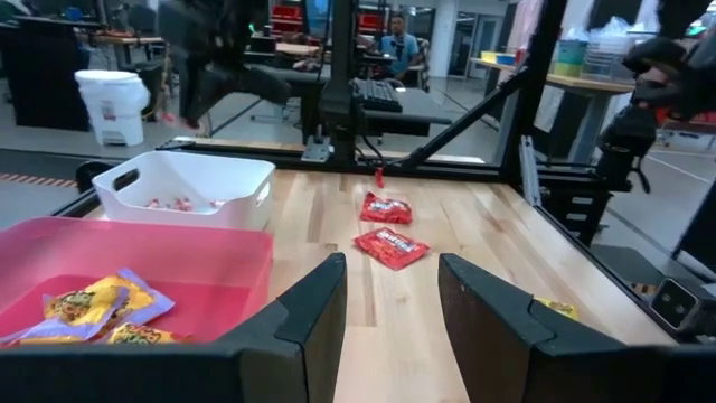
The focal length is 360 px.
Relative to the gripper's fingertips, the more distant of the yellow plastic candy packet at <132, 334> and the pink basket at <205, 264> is the pink basket.
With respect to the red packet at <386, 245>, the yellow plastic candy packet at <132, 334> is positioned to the left in the frame.
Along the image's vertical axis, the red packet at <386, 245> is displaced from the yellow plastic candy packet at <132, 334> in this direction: up.
